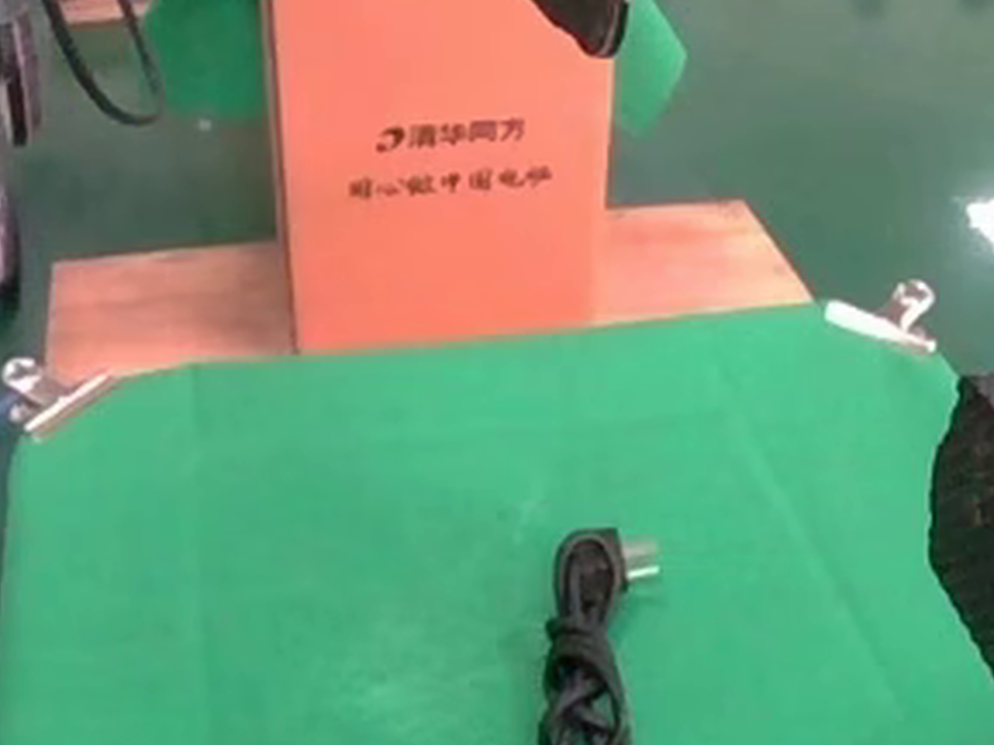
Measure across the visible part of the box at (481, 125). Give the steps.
Actual span: about 35.1 cm
Opposite edges: (276, 135), (610, 119)
Span in pixels = sqrt((610 - 276)^2 + (135 - 119)^2) = 334 px
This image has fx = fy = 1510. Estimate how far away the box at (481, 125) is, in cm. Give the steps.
Depth = focal length * actual span / span in pixels = 1510 * 35.1 / 334 = 158.7 cm
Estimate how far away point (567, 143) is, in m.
1.599
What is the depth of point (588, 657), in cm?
69.3
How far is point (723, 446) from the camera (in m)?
0.820
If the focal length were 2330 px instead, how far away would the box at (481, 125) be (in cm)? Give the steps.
Depth = focal length * actual span / span in pixels = 2330 * 35.1 / 334 = 244.9 cm
